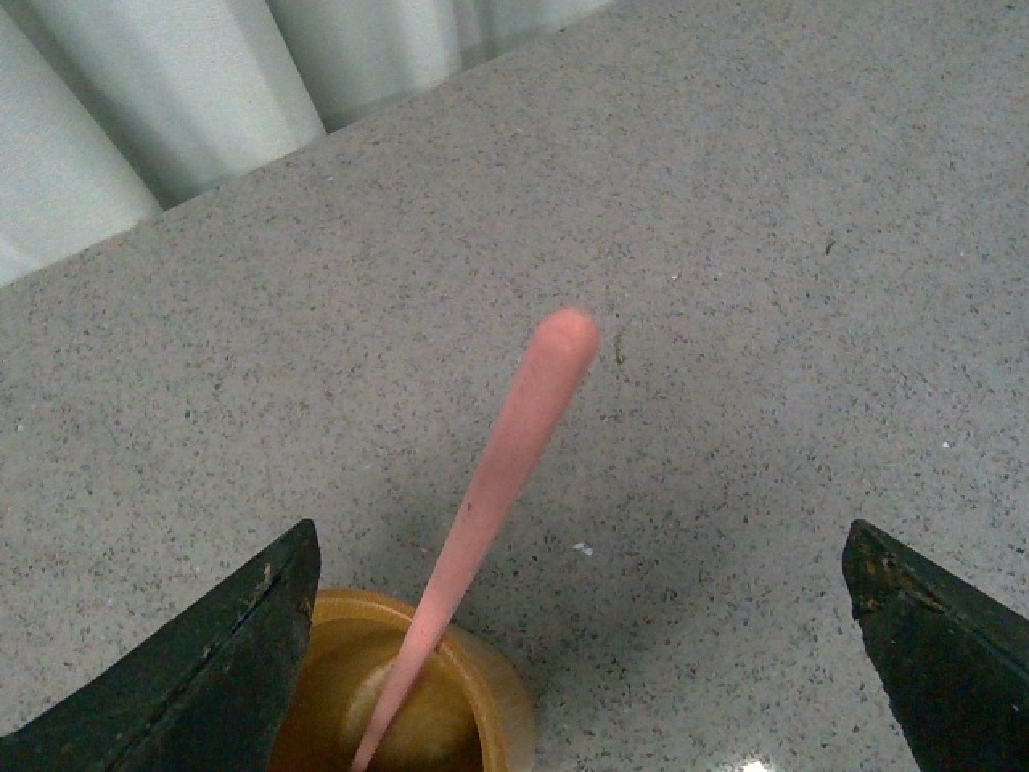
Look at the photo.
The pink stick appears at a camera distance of 80 millimetres.
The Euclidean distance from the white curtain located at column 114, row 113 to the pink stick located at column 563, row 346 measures 385 millimetres.
